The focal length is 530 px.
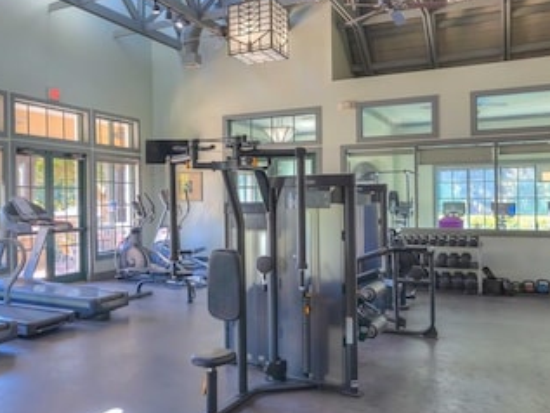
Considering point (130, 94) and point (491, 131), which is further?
point (130, 94)

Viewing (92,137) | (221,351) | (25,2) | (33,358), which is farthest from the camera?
(92,137)

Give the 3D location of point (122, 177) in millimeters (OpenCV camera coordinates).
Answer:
(-3156, -612, 10833)

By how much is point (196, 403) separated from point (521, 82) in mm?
7430

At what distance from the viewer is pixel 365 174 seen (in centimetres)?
904

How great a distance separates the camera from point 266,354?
195 inches

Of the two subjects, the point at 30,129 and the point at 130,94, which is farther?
the point at 130,94

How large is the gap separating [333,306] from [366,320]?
0.67 metres

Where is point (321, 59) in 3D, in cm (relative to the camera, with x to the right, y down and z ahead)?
(89, -285, 1007)

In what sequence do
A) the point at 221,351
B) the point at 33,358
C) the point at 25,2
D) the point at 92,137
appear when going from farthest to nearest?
the point at 92,137 > the point at 25,2 > the point at 33,358 > the point at 221,351

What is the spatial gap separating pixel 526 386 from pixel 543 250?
4767mm

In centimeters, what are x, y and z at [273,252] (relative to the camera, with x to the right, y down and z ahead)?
(-2, 37, 449)

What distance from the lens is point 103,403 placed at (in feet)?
13.8

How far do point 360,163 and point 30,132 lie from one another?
5.85 m

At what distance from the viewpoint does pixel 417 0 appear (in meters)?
7.41

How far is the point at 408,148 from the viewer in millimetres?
9580

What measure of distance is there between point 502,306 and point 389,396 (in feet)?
13.8

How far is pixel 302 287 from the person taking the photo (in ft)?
14.2

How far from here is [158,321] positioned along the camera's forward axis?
6.88m

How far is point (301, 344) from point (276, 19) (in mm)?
4555

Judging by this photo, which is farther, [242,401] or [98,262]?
[98,262]

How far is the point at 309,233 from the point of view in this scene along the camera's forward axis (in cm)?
468

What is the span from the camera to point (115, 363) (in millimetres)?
5167
